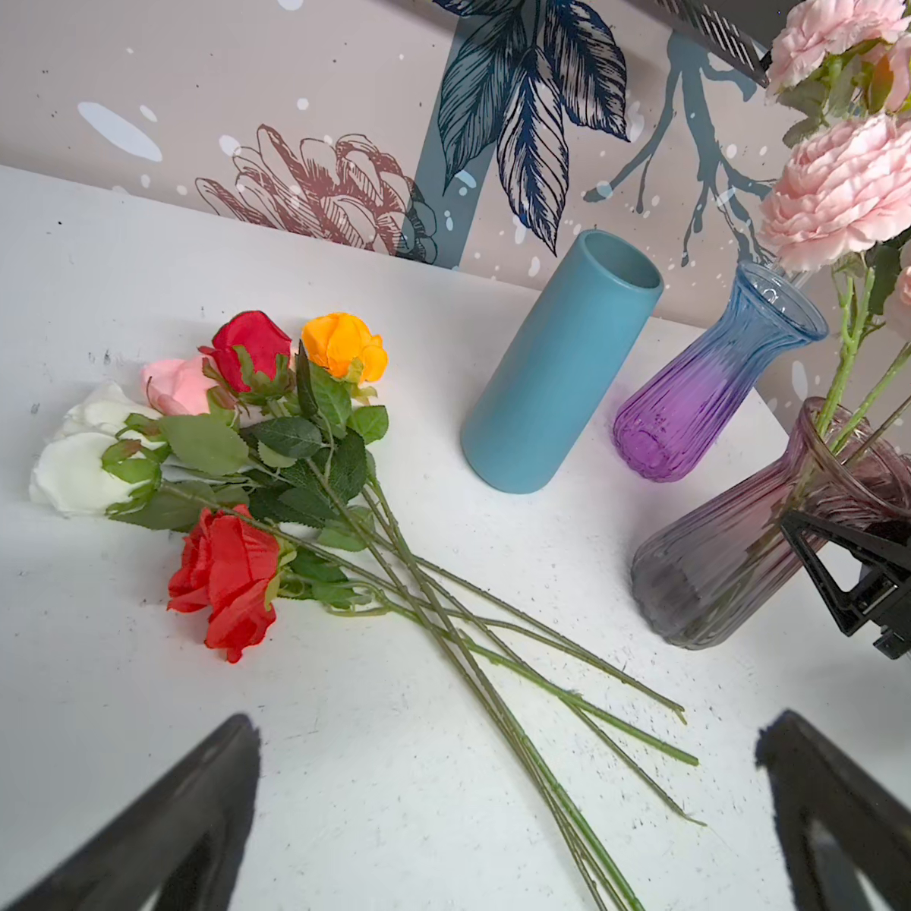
**If you index the photo as a matrix with rows counted from the top, does the big pink flower near x=849, y=194 sit in an earlier row than the teal vase? Return JSON.**
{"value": "yes"}

**Suppose something hits the big pink flower near x=849, y=194 on the side next to the teal vase. Does the big pink flower near x=849, y=194 move left or right in the image? Return JSON.**
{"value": "right"}

**With a barrier placed midway between the teal vase and the big pink flower near x=849, y=194, which side of it in the image, right or left, would the arm reach to grab the big pink flower near x=849, y=194? Return JSON.**
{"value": "right"}

**Flicking between left and right images of a stereo camera here, which would appear to jump less: the teal vase or the big pink flower near x=849, y=194? Return JSON.**
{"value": "the teal vase"}

**Pulled directly away from the camera, would the big pink flower near x=849, y=194 lead the way ahead of the teal vase? Return JSON.**
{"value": "no"}

